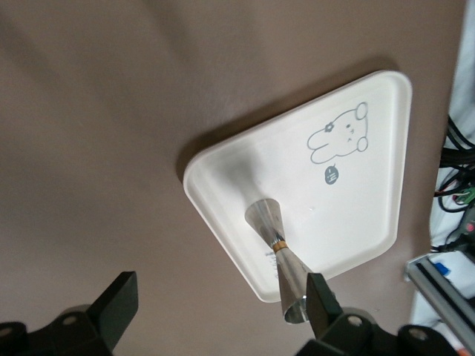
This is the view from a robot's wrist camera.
Q1. how do i move the hand so it points straight at the tray at (356,148), left/right and up/down
A1. Just 5.1 inches to the right and 3.3 inches up.

Q2. What distance along the pointing axis separates the jaws from the tray at (356,148)?
A2. Roughly 5.5 inches ahead of the tips.

